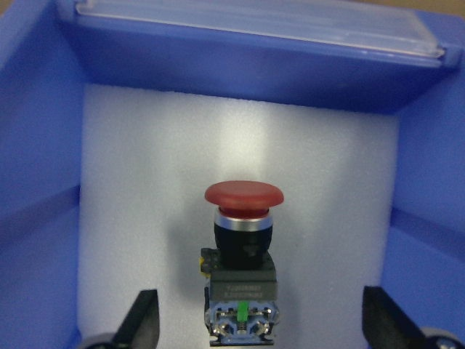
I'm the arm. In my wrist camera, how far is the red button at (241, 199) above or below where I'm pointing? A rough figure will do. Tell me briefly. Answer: Move 5cm up.
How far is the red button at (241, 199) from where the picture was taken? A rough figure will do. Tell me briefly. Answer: I'd estimate 16cm.
